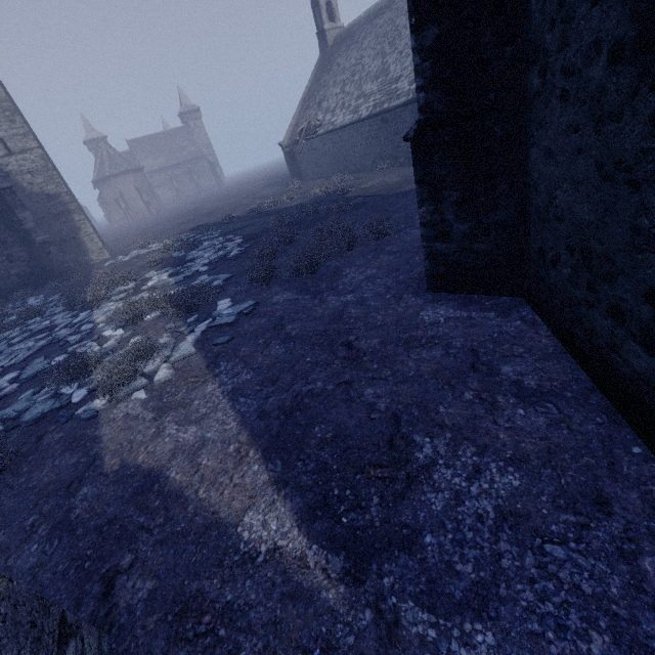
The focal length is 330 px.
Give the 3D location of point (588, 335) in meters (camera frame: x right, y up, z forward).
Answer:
(2.26, -0.07, 2.83)

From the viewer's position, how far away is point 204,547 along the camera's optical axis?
265 cm

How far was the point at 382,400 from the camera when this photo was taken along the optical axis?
11.4 ft

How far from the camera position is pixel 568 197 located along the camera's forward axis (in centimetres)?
275

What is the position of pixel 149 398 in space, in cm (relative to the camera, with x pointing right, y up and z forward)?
(-263, -105, 486)

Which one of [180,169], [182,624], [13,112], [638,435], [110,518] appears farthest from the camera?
[180,169]

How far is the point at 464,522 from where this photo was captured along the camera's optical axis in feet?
7.42

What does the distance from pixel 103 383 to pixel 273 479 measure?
3966 millimetres

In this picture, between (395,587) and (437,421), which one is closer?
(395,587)

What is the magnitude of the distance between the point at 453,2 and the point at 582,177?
2218 mm

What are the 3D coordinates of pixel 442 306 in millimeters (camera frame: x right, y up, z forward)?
(1649, 301, 4691)

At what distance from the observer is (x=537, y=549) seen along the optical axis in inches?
79.5

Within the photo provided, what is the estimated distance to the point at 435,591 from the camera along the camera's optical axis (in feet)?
6.53

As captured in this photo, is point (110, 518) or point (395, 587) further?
point (110, 518)

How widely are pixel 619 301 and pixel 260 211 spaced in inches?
750

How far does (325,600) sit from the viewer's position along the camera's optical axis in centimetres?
211

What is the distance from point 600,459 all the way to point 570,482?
12.2 inches

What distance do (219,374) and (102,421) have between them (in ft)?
5.75

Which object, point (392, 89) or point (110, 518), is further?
point (392, 89)

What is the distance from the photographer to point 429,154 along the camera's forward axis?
13.3 feet

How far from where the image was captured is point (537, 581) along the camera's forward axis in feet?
6.21

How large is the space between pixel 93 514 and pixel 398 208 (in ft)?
33.1

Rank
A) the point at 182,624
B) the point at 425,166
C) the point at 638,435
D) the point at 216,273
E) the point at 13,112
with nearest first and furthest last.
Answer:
the point at 182,624 → the point at 638,435 → the point at 425,166 → the point at 216,273 → the point at 13,112
